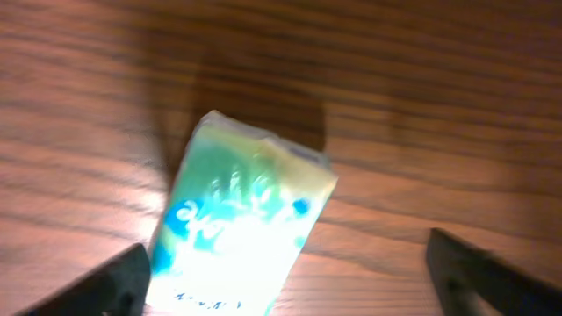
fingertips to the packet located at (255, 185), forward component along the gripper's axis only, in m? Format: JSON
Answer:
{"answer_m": 0.008}
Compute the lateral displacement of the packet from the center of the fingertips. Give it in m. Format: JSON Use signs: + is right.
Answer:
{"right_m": -0.007}
